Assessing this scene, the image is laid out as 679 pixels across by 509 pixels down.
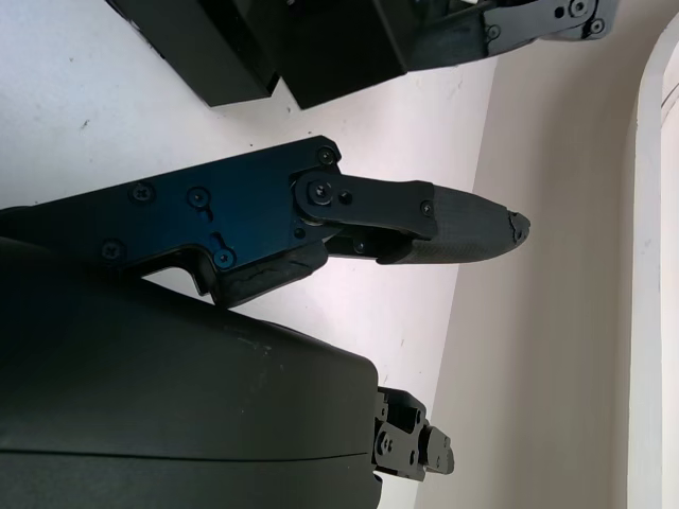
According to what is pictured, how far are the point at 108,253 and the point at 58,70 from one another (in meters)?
0.110

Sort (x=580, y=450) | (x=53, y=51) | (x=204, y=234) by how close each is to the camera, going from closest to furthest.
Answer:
1. (x=204, y=234)
2. (x=53, y=51)
3. (x=580, y=450)

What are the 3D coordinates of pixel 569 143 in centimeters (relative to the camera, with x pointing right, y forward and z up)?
(50.0, 93.8, 25.3)

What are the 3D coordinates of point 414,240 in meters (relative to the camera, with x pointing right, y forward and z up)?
(0.015, 0.095, 0.003)

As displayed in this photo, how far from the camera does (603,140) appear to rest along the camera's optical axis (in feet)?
2.973

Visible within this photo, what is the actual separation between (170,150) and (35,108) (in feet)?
0.174

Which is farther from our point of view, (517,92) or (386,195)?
(517,92)

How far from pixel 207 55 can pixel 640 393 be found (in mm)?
709

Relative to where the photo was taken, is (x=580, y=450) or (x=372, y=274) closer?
(x=372, y=274)

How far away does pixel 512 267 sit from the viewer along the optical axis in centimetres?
84.4

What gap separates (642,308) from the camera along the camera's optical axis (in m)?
0.640

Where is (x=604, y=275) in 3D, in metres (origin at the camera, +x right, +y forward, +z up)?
(0.488, 0.789, -0.038)

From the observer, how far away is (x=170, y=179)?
7.3 centimetres

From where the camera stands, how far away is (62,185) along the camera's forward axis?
142 mm

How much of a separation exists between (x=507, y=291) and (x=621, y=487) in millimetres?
351

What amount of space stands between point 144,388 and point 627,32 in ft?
4.094

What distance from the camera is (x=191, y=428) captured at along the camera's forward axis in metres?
0.062

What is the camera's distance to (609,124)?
0.911 metres

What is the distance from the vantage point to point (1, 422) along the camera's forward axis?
0.045 metres

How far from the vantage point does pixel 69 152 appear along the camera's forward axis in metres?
0.143

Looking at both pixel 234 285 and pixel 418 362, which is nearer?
pixel 234 285

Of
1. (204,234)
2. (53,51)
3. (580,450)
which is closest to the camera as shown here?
(204,234)

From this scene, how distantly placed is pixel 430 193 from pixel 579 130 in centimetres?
101.7
